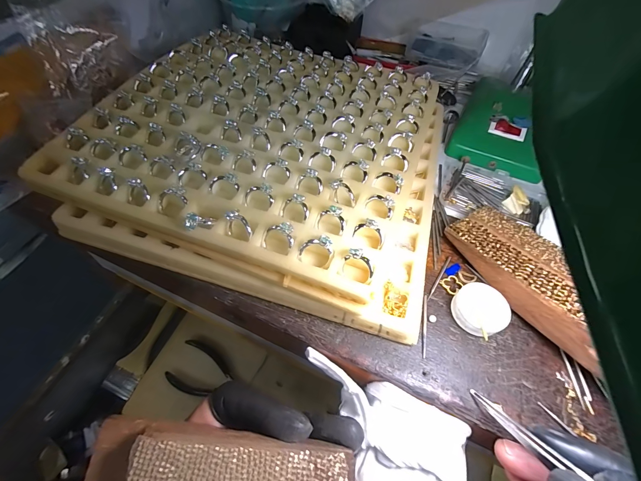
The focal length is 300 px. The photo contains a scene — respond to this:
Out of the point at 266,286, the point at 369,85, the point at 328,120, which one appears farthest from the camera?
the point at 369,85

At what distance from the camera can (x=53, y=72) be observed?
0.25 m

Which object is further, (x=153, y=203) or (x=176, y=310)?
(x=176, y=310)

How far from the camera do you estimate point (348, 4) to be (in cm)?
36.6

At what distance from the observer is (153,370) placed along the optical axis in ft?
1.27

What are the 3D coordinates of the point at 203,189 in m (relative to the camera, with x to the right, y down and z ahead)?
(-0.079, -0.035, 0.200)

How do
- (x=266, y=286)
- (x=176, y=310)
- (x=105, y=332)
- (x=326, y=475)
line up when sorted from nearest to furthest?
1. (x=326, y=475)
2. (x=266, y=286)
3. (x=105, y=332)
4. (x=176, y=310)

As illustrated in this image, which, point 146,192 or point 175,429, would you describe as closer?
point 175,429

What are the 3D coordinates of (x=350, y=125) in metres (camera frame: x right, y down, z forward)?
(0.026, -0.097, 0.250)

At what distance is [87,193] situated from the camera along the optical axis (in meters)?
0.20

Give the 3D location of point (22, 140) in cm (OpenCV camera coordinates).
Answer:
(-25.9, -8.7, 25.7)

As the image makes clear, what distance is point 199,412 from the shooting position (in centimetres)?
16.9

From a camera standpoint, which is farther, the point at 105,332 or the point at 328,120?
the point at 105,332

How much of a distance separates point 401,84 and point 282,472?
1.048ft

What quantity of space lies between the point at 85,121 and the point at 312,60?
8.53 inches

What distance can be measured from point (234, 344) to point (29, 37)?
358mm

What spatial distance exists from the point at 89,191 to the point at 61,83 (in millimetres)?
133

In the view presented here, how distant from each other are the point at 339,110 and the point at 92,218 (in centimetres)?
21.0

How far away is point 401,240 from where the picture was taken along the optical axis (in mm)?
219

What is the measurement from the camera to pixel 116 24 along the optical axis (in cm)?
27.8

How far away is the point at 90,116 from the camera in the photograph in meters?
0.24

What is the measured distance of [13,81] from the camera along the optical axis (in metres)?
0.24

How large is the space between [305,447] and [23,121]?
0.34 meters
